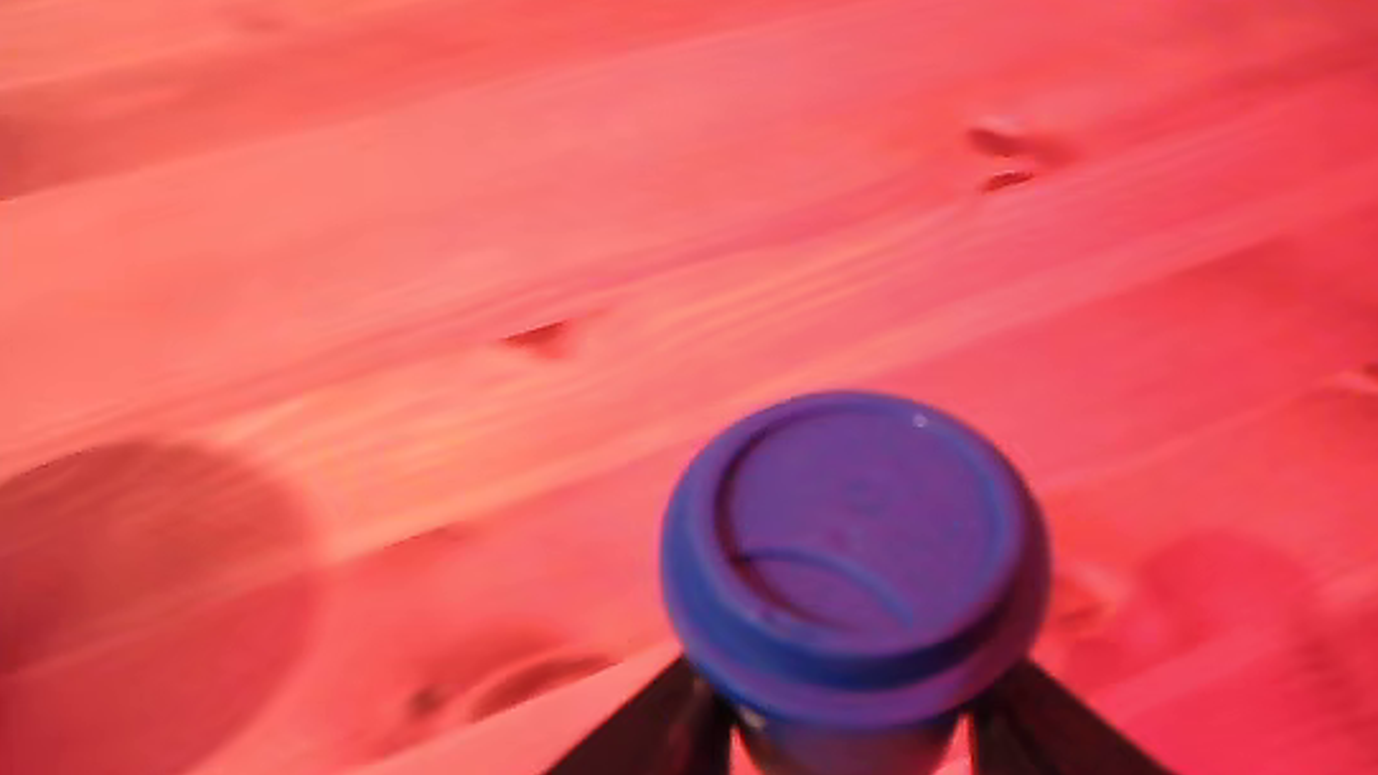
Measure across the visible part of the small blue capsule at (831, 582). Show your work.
Actual size ≈ 3.3 cm
Edge pixels: (723, 691), (980, 434)
Apparent size = √((980 − 723)² + (691 − 434)²) = 363 px
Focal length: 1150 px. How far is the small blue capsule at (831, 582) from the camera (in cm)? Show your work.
Depth = focal length × actual size ÷ apparent size = 1150 × 3.3 ÷ 363 = 10.5 cm
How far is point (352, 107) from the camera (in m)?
0.331
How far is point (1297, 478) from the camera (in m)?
0.276
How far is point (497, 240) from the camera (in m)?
0.305
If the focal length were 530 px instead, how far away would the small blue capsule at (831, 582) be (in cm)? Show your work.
Depth = focal length × actual size ÷ apparent size = 530 × 3.3 ÷ 363 = 4.8 cm
